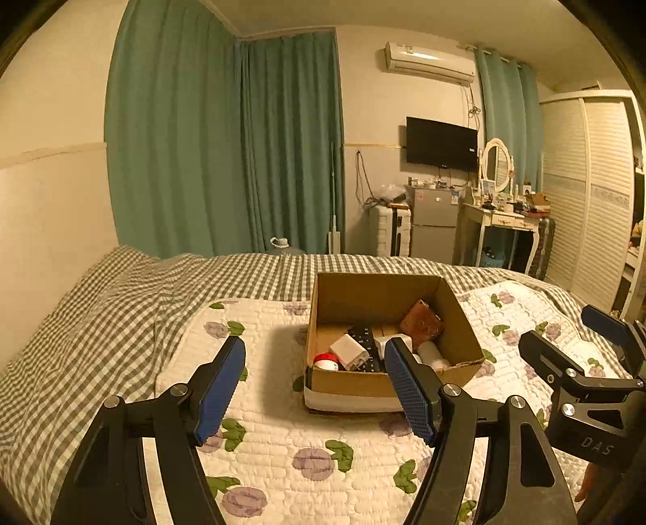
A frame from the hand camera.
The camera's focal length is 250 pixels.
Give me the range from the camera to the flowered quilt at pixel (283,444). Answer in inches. 9.5 inches
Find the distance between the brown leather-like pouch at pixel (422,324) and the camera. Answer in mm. 383 millimetres
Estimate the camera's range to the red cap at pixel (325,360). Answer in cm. 33.2 centimetres
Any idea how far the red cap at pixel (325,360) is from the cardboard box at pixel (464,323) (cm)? 20.3 centimetres
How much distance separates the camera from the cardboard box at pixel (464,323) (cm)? 29.5 centimetres
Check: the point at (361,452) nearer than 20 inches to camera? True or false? True
